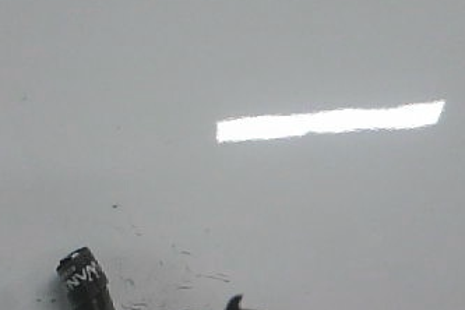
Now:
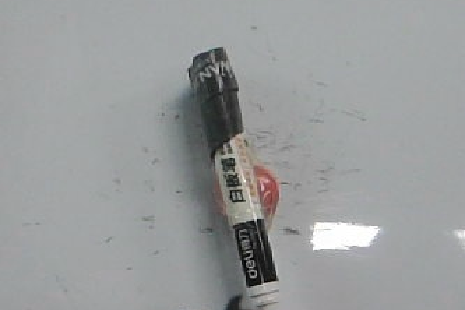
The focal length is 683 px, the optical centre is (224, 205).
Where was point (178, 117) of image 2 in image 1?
[54, 302]
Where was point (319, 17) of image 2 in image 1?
[175, 189]
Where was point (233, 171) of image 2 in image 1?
out of view
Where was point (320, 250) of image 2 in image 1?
out of view
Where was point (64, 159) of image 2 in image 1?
out of view
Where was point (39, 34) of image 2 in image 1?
out of view
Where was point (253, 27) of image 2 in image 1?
[114, 205]
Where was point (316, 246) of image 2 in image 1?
out of view
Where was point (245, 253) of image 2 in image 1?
out of view
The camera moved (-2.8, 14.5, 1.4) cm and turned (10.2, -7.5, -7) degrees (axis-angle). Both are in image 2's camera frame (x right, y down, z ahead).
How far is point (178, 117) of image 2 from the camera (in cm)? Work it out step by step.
Match in image 1: (54, 302)
Lens distortion: small
Without the rotation = (54, 302) rotated by (-10.2, 7.5, 7) degrees = (124, 410)
Disparity in y = 410 - 117 = 293 px
Pixels from centre = 410 - 205 = 205 px
Depth = (focal length * move down - pixels from centre * move ahead) / disparity = (683 * 14.5 - 205 * 1.4) / 293 = (9903.5 - 287) / 293 = 9616.5 / 293 = 32.8 cm
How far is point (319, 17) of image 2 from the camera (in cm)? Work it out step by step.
Match in image 1: (175, 189)
Lens distortion: small
Without the rotation = (175, 189) rotated by (-10.2, 7.5, 7) degrees = (259, 311)
Disparity in y = 311 - 17 = 294 px
Pixels from centre = 311 - 205 = 106 px
Depth = (focal length * move down - pixels from centre * move ahead) / disparity = (683 * 14.5 - 106 * 1.4) / 294 = (9903.5 - 148.4) / 294 = 9755.1 / 294 = 33.2 cm
